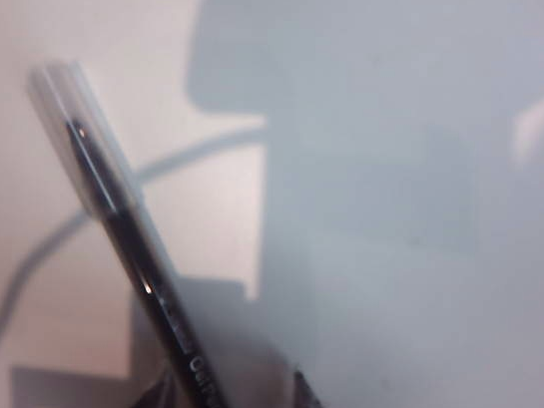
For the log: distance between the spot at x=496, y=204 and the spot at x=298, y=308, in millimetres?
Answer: Around 51 millimetres.
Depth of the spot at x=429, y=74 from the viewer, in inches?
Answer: Around 3.9 inches.
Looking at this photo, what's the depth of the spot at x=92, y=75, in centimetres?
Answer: Around 11.2 centimetres.
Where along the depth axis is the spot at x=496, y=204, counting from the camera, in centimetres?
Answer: Around 10.0 centimetres.
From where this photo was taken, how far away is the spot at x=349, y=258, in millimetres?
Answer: Around 107 millimetres.
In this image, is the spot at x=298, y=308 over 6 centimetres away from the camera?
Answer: Yes.
